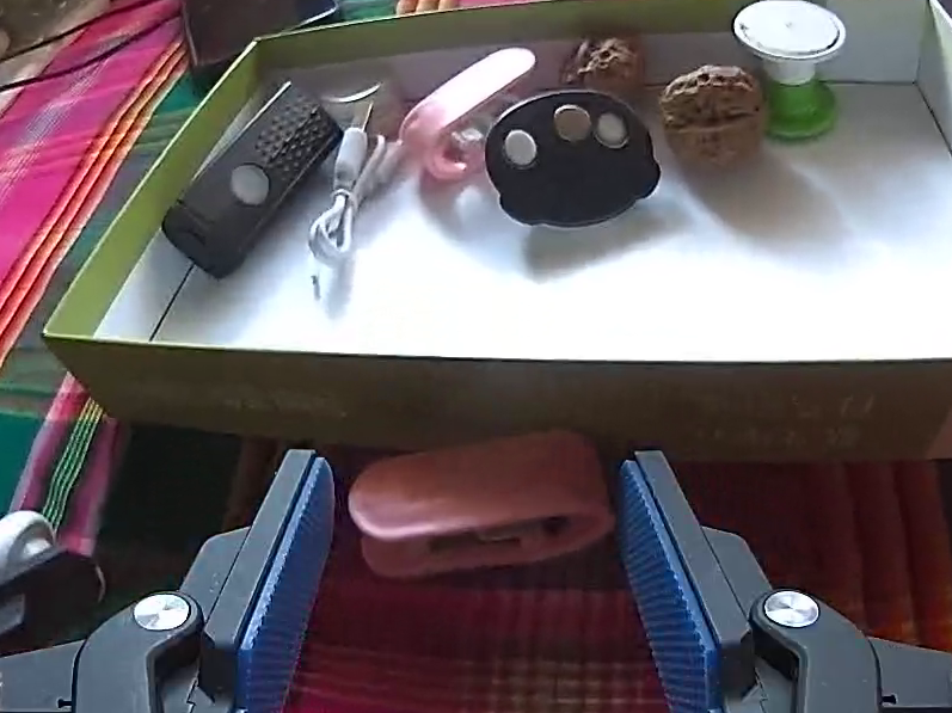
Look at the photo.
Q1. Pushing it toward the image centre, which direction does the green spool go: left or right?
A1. left

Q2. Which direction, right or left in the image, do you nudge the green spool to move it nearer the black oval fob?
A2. left

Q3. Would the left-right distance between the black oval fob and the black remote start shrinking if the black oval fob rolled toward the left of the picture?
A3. yes

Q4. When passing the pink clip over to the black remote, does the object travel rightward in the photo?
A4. no

